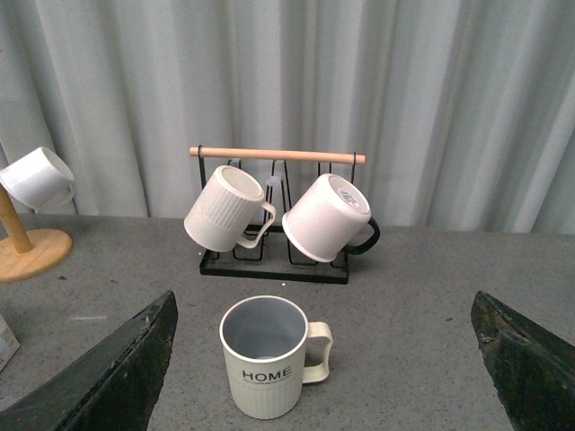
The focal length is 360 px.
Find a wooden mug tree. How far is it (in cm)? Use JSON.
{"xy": [29, 253], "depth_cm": 57.8}
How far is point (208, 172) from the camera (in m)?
0.554
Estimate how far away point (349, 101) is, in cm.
58.6
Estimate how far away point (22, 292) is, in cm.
51.4
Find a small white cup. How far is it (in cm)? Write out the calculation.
Pixel: (39, 179)
Edge pixels: (16, 198), (66, 165)
Apparent size = √((66 − 16)² + (198 − 165)²) = 60 px
Actual size ≈ 8.8 cm
Distance from the camera = focal length × actual size / apparent size = 360 × 8.8 / 60 = 52.8 cm
